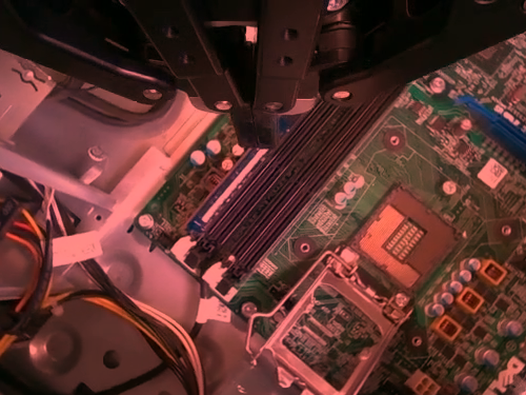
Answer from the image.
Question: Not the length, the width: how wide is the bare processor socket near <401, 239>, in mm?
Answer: Roughly 41 mm.

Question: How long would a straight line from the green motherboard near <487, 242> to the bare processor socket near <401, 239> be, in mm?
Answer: Roughly 45 mm.

